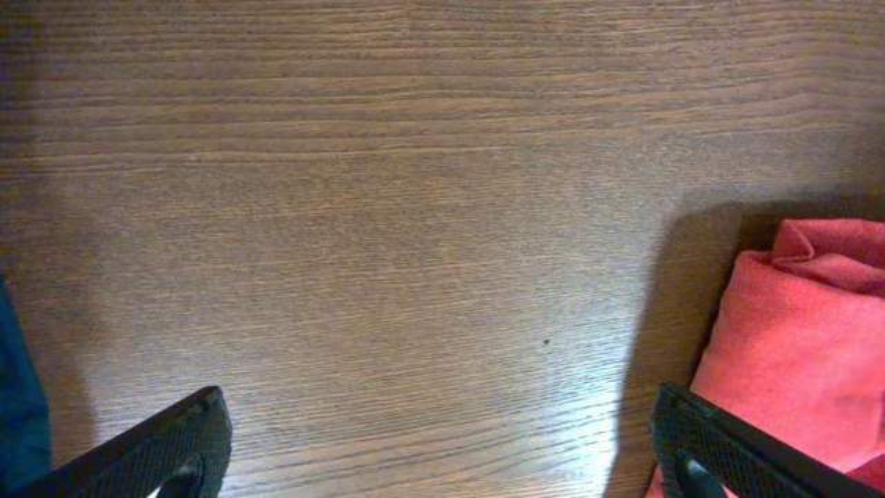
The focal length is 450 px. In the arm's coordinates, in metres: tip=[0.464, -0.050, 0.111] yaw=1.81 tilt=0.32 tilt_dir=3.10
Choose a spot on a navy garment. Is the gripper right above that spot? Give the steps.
Navy garment: pixel (25, 450)
Where the gripper would land: (417, 284)
Gap right in the image ≈ -0.174 m
Gap up in the image ≈ -0.071 m
Image right, in the arm's axes = (cos(yaw), sin(yaw)) = (cos(1.81), sin(1.81)) = (-0.237, 0.972)
Image up, in the arm's axes = (-sin(yaw), cos(yaw)) = (-0.972, -0.237)
Move = gap right × image right + gap up × image up = -0.174 × (-0.237, 0.972) + (-0.071) × (-0.972, -0.237) = (0.110, -0.152) m
New position = tip + move = (0.464, -0.050) + (0.110, -0.152) = (0.574, -0.202) m
Distance to move = √(0.110² + (-0.152)²) = 0.188 m
Lined up (within 0.02 m)? 0.188 ≥ 0.02, so no
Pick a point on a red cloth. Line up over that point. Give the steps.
Red cloth: pixel (791, 371)
Where the gripper would land: (417, 284)
Gap right in the image ≈ 0.167 m
Gap up in the image ≈ -0.033 m
Image right, in the arm's axes = (cos(yaw), sin(yaw)) = (cos(1.81), sin(1.81)) = (-0.237, 0.972)
Image up, in the arm's axes = (-sin(yaw), cos(yaw)) = (-0.972, -0.237)
Move = gap right × image right + gap up × image up = 0.167 × (-0.237, 0.972) + (-0.033) × (-0.972, -0.237) = (-0.008, 0.170) m
New position = tip + move = (0.464, -0.050) + (-0.008, 0.170) = (0.456, 0.120) m
Distance to move = √((-0.008)² + 0.170²) = 0.170 m
Lined up before moving (within 0.02 m)? 0.170 ≥ 0.02, so no
